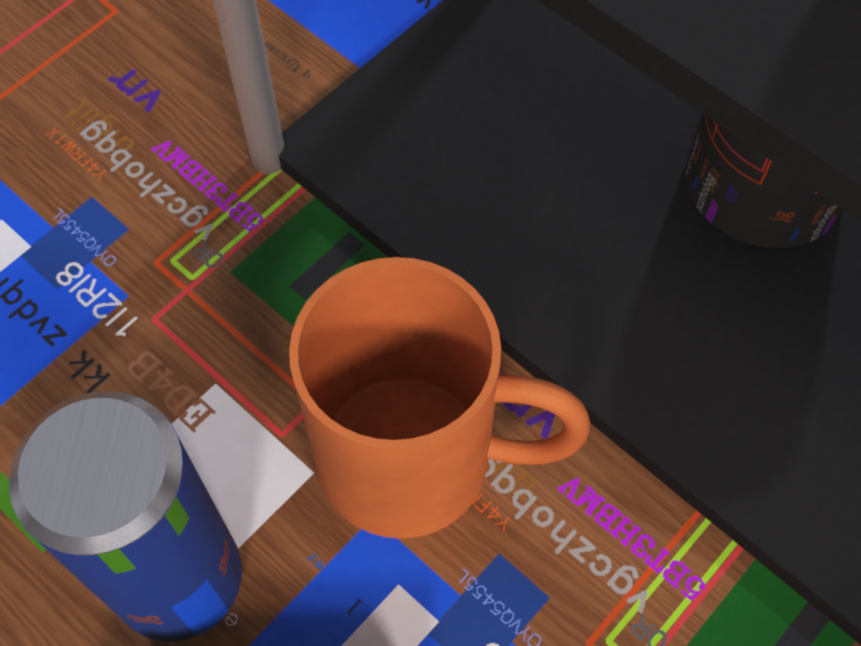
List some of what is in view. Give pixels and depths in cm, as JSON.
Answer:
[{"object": "can", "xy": [127, 514], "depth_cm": 34.5}]

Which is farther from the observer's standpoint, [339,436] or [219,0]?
[219,0]

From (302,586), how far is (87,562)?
5.28 inches

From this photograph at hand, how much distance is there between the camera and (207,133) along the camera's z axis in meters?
0.572

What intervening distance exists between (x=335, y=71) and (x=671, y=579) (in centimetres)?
30.0

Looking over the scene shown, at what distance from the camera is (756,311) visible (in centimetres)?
51.3

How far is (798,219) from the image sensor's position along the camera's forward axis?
0.500m

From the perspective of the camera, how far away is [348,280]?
0.417m

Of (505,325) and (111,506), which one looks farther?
(505,325)

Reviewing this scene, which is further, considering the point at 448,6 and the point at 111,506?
the point at 448,6

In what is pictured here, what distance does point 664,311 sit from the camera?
513 mm

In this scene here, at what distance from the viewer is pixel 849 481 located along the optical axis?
1.565ft

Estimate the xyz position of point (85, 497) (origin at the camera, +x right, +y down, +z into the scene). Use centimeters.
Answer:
(-10.4, 5.2, 34.7)

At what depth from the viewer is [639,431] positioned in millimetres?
487

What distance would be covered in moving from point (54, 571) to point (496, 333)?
21.4 centimetres

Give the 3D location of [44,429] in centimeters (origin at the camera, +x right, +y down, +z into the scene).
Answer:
(-11.9, 3.3, 35.7)

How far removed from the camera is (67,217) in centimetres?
55.0

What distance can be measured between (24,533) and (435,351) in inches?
7.38
